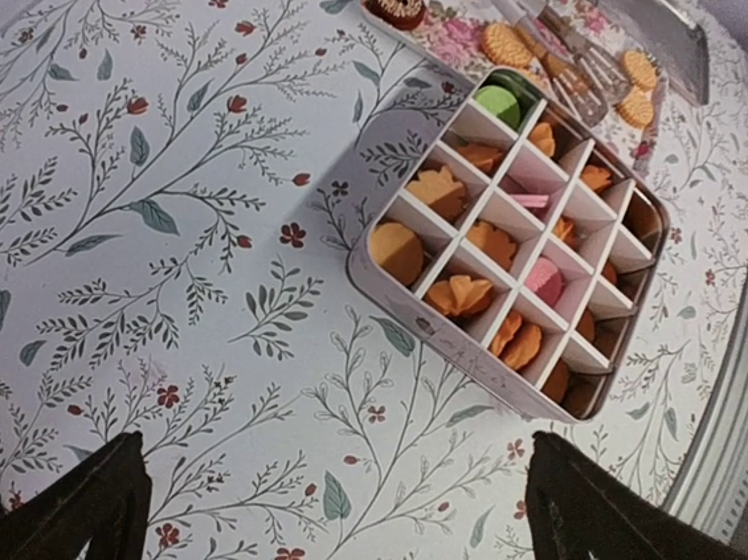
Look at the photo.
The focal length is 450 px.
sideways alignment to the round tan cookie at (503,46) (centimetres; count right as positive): 14.1
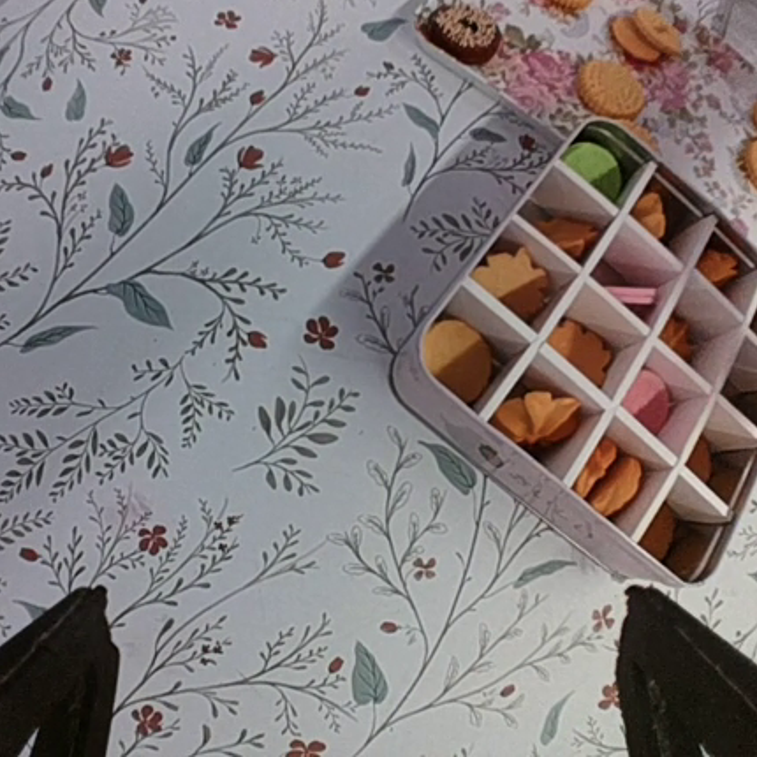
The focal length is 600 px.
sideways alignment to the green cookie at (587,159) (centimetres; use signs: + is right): 12.0
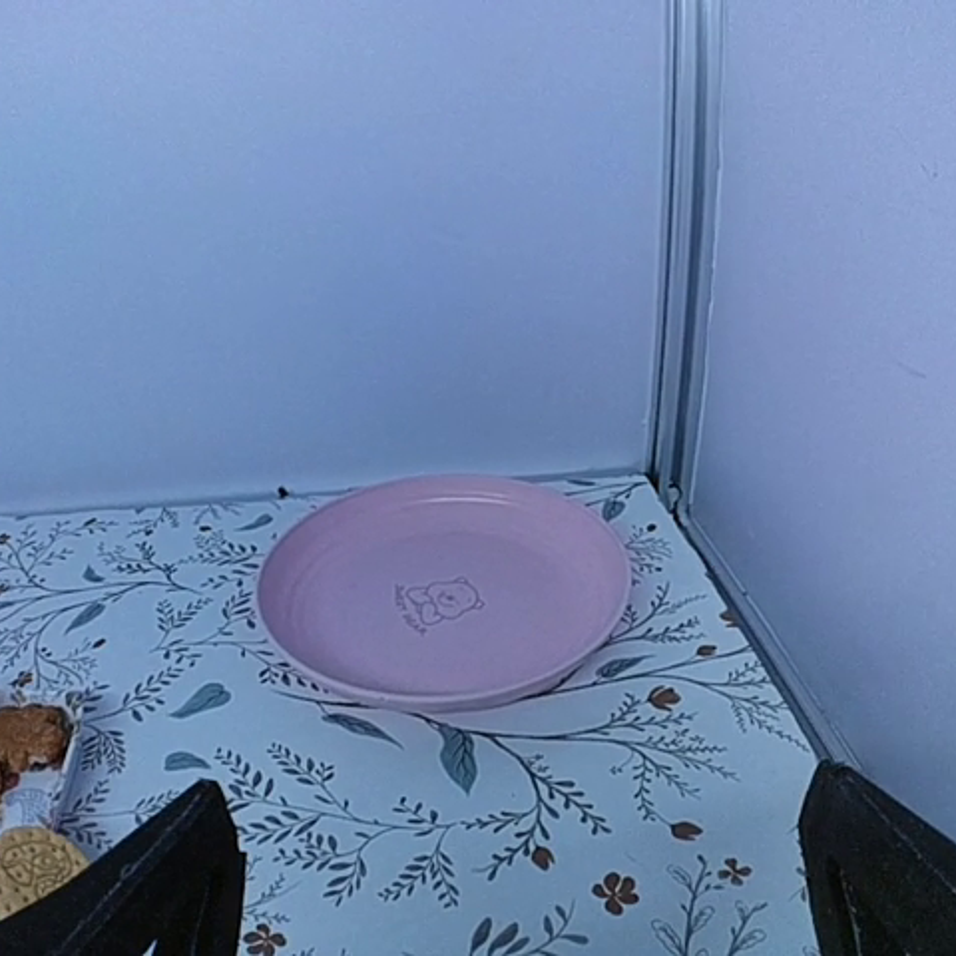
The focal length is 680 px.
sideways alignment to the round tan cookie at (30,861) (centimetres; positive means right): -17.7
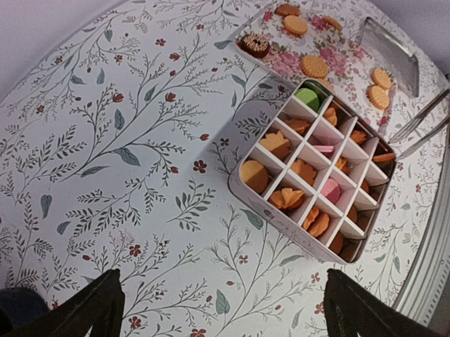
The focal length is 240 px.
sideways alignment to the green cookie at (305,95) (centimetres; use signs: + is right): 11.2
